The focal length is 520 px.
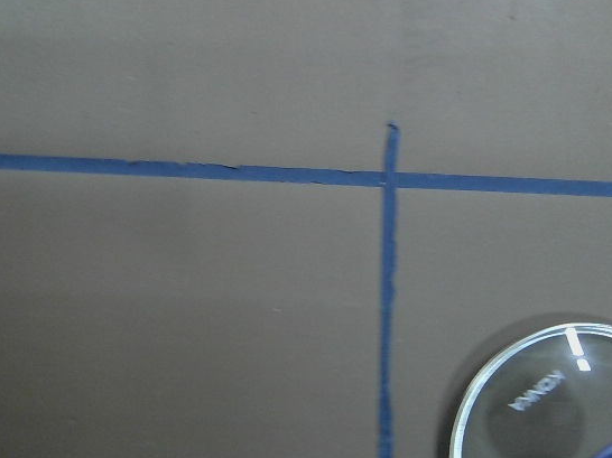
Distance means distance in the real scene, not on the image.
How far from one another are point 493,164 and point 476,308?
95 millimetres

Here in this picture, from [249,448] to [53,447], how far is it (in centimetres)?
12.4

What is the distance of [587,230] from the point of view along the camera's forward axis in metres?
0.34

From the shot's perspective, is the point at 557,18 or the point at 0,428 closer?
the point at 0,428

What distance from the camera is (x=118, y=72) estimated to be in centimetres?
34.0

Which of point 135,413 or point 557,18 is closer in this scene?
point 135,413

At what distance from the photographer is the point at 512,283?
33.8 cm

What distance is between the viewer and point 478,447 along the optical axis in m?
0.33

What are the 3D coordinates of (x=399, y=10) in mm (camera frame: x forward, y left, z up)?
(346, -62, 144)

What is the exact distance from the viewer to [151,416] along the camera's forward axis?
1.076 ft

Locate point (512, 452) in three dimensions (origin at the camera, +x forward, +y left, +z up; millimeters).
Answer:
(331, -132, -143)

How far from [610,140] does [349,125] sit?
0.566 ft

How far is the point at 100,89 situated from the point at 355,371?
246 mm

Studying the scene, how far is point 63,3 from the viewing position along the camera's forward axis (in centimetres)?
34.1

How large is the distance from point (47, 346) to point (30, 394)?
32 millimetres

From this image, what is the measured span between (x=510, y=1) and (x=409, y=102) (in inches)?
3.79

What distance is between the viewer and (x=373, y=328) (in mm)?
334

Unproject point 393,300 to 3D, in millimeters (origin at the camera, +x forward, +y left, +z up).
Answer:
(336, -57, -46)

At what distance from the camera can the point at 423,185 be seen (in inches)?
13.40

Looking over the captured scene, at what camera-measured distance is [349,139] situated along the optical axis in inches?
13.42
